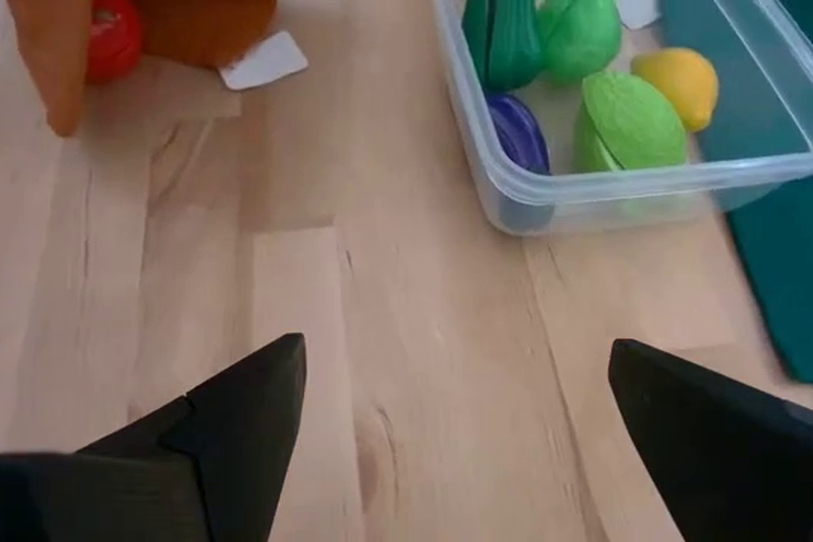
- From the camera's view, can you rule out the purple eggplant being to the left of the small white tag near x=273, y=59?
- Yes
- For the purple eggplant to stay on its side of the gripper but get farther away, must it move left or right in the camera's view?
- Right
